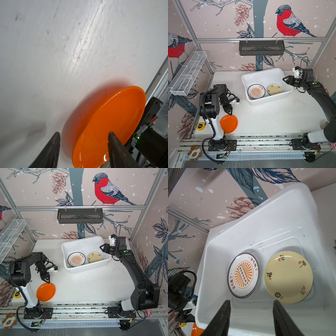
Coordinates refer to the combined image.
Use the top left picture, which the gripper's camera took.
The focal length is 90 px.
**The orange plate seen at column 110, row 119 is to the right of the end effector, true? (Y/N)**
Y.

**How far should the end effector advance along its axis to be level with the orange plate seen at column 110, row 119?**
Only counting the approach direction, the orange plate seen at column 110, row 119 is forward of the fingertip plane by 52 mm.

